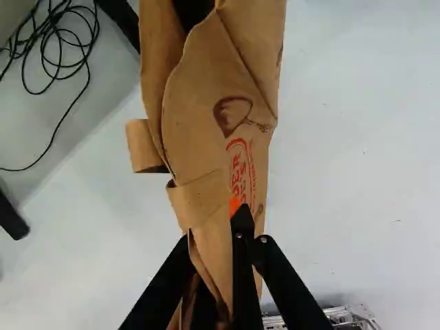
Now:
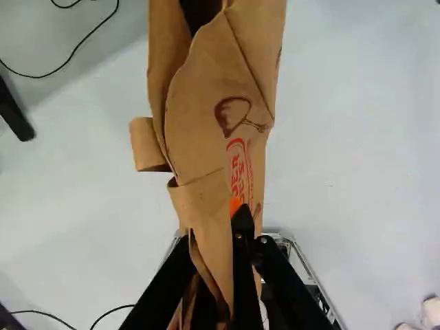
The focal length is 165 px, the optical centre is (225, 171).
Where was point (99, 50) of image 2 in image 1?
[78, 127]
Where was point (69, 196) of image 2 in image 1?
[72, 292]
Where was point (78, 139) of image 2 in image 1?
[71, 227]
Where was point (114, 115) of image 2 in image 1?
[104, 192]
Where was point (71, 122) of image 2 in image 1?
[62, 209]
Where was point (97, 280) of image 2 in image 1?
out of view
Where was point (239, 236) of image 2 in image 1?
on the gripper
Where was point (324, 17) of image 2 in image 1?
[321, 20]
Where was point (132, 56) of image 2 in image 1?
[113, 125]
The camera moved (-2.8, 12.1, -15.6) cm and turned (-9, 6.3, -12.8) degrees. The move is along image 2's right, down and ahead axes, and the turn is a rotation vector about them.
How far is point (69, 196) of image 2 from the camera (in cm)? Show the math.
In image 1: (72, 292)
Lens distortion: too large to triangulate
Depth ≈ 80.8 cm
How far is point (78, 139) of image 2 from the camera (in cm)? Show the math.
In image 1: (71, 227)
Lens distortion: small
Without the rotation = (71, 227) rotated by (9, -6.3, 12.8) degrees = (31, 164)
Disparity in x = 31 − 78 = -47 px
Pixels from centre = 31 − 225 = -194 px
Depth = (focal length × move right − pixels from centre × move ahead) / disparity = (165 × (-2.8) − (-194) × (-15.6)) / (-47) = (-462 − 3026.4) / (-47) = -3488.4 / (-47) = 74.2 cm
